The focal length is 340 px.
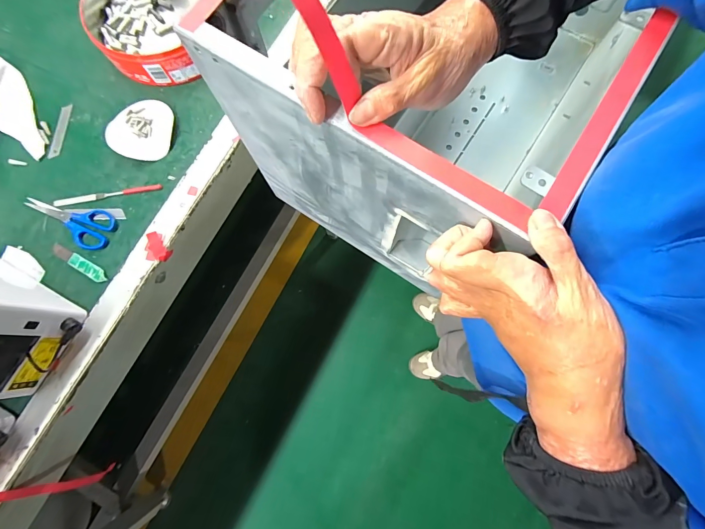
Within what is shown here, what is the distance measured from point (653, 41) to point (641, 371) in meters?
0.224

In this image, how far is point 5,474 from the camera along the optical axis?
18.12 inches

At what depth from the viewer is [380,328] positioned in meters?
1.232

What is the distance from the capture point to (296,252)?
120.8 cm

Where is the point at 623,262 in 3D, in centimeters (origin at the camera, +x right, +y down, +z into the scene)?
(15.9, -0.1, 20.0)

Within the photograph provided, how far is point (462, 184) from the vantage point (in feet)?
0.725

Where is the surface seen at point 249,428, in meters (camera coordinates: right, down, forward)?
(-0.346, 0.549, 1.143)

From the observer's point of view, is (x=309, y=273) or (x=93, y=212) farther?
(x=309, y=273)

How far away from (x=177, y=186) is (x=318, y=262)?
0.716 m

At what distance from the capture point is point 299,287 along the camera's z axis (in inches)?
47.79

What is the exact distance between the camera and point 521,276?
20.3 cm

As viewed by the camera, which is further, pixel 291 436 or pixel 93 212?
pixel 291 436

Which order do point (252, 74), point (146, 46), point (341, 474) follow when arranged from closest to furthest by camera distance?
point (252, 74)
point (146, 46)
point (341, 474)

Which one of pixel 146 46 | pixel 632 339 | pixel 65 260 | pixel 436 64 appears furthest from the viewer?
pixel 146 46

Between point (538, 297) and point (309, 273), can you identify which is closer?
point (538, 297)

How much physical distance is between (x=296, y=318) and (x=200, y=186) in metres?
0.737

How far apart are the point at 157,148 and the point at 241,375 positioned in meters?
0.819

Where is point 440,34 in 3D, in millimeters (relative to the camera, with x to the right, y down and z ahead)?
(57, -149, 221)

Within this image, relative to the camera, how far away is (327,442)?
117.5cm

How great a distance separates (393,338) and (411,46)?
1.100 meters

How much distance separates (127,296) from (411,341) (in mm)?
924

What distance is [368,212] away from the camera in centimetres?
35.2

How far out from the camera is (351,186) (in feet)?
1.034
